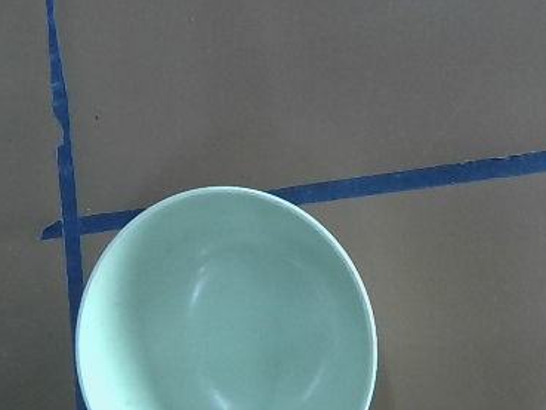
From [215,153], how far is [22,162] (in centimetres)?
11.4

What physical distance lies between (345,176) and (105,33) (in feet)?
0.515

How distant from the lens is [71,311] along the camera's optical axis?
38.7cm

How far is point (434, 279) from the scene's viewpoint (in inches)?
13.03

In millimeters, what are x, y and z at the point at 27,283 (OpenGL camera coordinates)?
(-135, -43, -395)

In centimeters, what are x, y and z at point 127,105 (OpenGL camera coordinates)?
(-7.9, 5.4, -37.8)

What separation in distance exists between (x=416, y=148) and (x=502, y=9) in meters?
0.080

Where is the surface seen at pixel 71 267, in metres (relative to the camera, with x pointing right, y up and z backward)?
(-0.109, -0.033, -0.387)

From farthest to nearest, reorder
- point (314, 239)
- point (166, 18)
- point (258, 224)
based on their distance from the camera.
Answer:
point (166, 18)
point (258, 224)
point (314, 239)

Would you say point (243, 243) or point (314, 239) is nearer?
point (314, 239)

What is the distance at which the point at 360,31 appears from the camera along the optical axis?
0.342m

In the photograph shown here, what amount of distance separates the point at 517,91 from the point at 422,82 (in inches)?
1.81

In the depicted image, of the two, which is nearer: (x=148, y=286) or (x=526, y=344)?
(x=526, y=344)

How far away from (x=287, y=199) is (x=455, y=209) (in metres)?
0.085

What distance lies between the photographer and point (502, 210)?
0.321 m

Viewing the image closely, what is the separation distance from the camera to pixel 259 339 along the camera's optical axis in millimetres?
352

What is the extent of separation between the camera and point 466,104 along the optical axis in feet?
1.071

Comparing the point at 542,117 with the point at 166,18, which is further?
the point at 166,18

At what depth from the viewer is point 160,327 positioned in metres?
0.357

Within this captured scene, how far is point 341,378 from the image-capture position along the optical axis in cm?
32.1

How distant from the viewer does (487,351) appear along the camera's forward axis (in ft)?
1.061

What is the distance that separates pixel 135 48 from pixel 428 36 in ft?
0.522

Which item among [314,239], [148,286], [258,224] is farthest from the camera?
[148,286]
